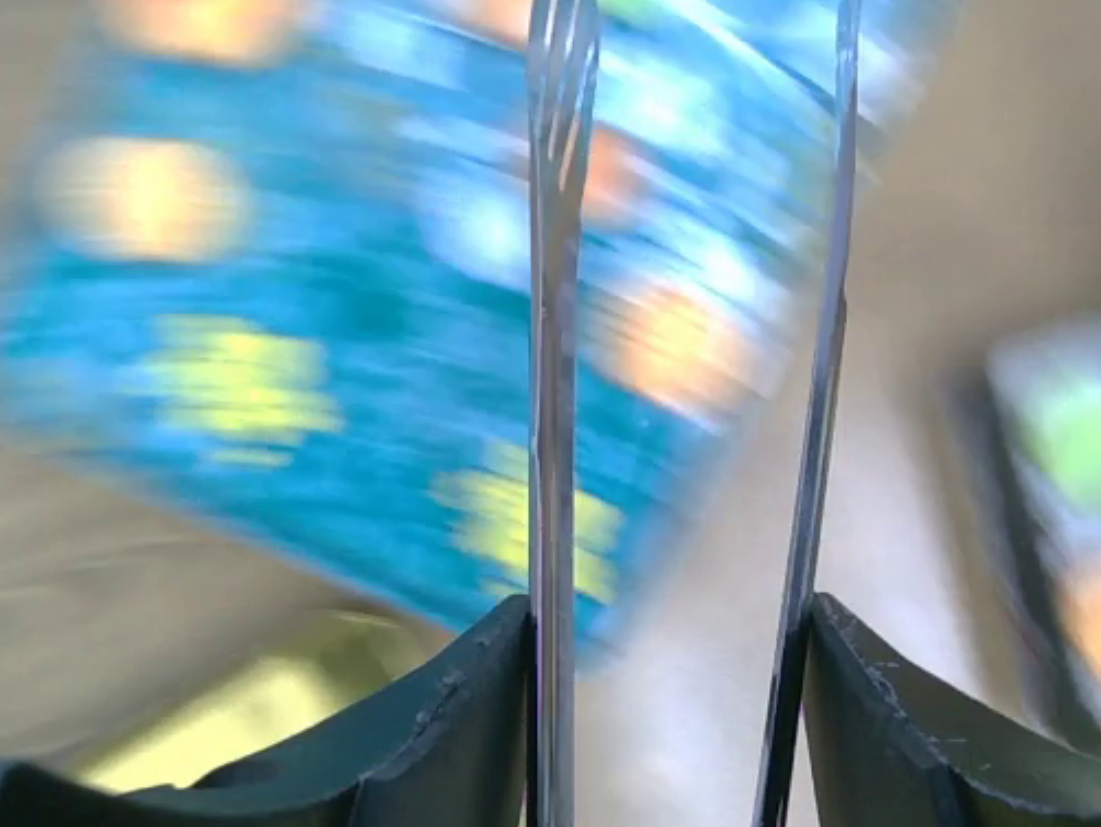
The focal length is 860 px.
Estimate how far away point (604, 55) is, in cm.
34.4
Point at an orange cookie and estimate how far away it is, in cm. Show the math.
Location: (132, 198)
Edge pixels: (42, 196), (244, 203)
Apparent span = √((244 - 42)² + (203 - 196)²) = 202 px
Actual span ≈ 7.9 cm
Depth = focal length × actual span / apparent span = 860 × 7.9 / 202 = 33.6 cm
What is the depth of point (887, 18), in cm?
35.9
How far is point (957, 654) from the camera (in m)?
0.37
